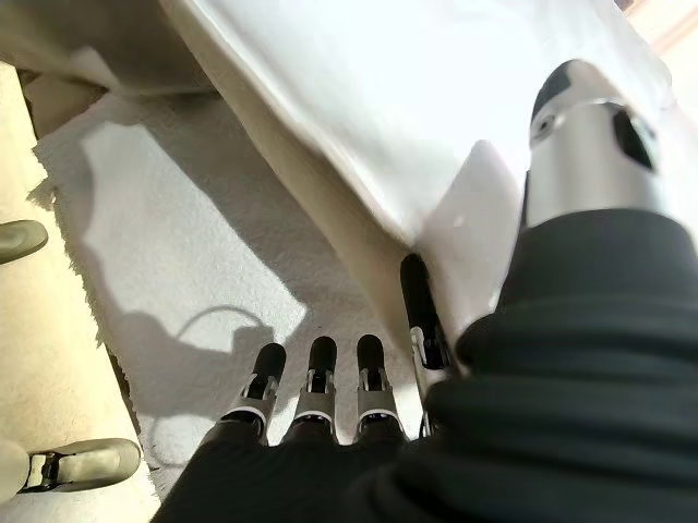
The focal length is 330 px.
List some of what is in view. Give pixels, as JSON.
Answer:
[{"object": "duvet", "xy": [458, 87]}]

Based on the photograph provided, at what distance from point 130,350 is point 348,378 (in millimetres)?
239

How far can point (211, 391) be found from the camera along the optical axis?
1.169ft

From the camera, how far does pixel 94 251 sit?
0.374 metres

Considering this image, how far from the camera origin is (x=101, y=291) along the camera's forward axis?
377 millimetres

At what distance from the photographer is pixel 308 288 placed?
375mm

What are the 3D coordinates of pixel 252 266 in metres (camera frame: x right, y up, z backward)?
(-0.109, 0.004, -0.375)

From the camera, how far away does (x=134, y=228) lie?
0.376 meters

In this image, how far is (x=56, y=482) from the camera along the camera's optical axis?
0.484m

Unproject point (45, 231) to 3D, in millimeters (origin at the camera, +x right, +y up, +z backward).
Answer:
(-550, 70, -601)

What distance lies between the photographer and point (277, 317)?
0.366m

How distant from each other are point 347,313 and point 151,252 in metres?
0.230

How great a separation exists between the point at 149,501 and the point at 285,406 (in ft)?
1.191

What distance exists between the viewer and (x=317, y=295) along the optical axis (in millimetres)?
374
